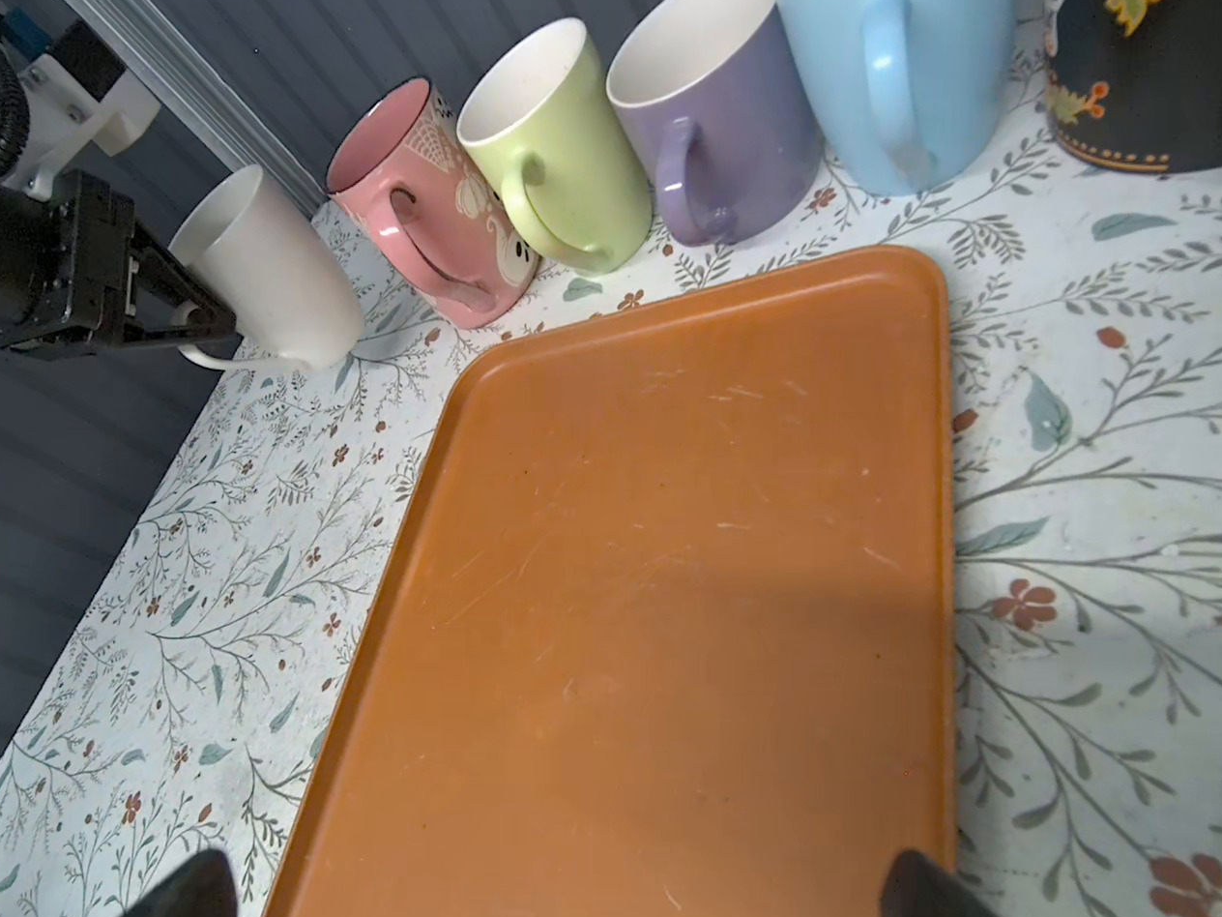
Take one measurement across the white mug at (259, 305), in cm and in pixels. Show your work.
Physical size ≈ 11.7 cm
Edges: (190, 213), (306, 366)
Size in pixels = √((306 − 190)² + (366 − 213)²) = 192 px
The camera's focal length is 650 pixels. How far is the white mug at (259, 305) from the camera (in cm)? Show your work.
Depth = focal length × physical size / size in pixels = 650 × 11.7 / 192 = 39.6 cm
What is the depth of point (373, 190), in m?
0.360
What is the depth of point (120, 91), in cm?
32.3
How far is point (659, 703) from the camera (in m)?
0.246
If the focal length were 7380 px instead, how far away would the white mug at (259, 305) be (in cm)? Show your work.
Depth = focal length × physical size / size in pixels = 7380 × 11.7 / 192 = 449.7 cm
